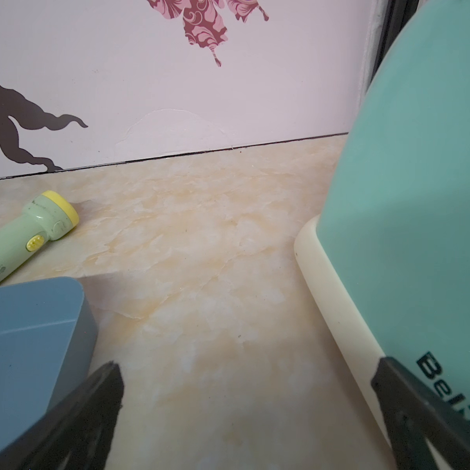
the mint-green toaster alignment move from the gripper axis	7.9 cm to the right, 3.8 cm up
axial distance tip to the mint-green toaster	2.1 cm
